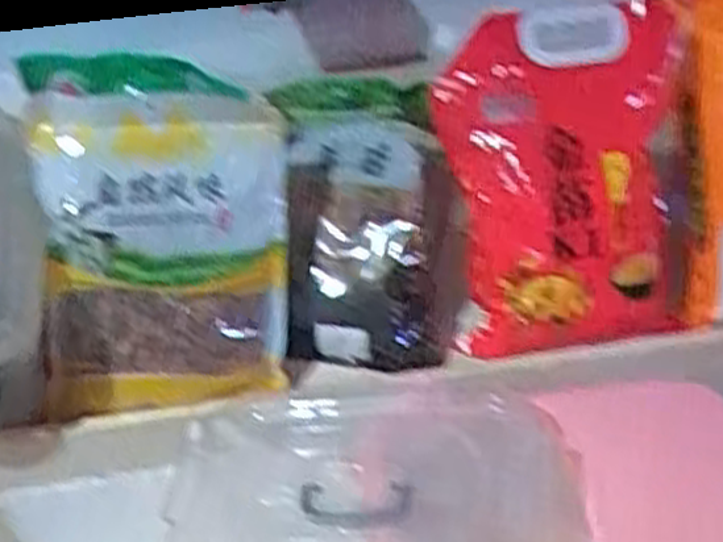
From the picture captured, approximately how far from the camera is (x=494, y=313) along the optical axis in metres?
1.12

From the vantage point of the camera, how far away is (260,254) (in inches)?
42.54

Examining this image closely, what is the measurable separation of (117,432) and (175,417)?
0.07m

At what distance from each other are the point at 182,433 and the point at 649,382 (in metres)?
0.46

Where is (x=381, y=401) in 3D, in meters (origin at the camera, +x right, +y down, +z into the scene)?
(0.019, 0.128, 1.006)

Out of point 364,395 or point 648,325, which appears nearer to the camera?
point 364,395

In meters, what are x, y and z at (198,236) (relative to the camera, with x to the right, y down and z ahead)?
(-0.169, -0.036, 1.062)

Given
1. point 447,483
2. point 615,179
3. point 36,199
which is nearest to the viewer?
point 447,483

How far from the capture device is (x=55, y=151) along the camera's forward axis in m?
1.04

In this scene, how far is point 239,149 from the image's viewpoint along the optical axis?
106.0 cm

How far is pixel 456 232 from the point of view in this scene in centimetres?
114.0

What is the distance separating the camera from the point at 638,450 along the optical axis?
0.95 m

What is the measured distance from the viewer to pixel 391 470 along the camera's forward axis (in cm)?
89.7

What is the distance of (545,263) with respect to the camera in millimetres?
1140

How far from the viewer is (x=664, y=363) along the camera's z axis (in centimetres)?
108.0

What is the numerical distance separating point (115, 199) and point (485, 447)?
1.482 feet

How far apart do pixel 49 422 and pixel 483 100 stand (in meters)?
0.56

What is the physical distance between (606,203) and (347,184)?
297mm

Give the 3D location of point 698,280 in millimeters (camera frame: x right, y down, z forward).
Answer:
(403, 12, 1245)

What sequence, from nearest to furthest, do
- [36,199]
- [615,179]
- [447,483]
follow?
[447,483], [36,199], [615,179]

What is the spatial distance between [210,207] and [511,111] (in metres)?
0.34

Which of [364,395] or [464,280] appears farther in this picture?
[464,280]
